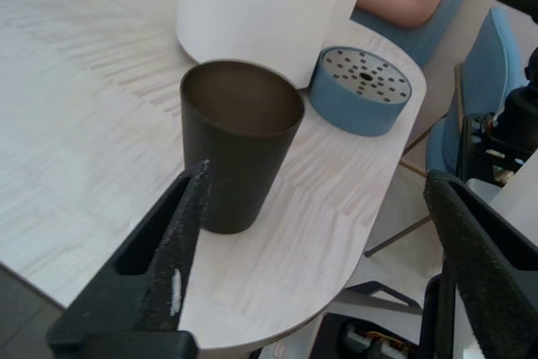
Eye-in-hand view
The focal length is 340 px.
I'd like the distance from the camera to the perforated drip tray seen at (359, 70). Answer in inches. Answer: Around 16.9 in.
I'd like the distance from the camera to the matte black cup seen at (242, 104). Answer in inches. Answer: Around 10.0 in.
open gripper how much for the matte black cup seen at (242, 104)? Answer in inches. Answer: Probably around 2.8 in.
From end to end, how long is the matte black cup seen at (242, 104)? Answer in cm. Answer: About 13.2 cm.
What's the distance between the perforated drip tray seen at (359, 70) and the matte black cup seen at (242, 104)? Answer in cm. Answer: Estimated: 23.2 cm.
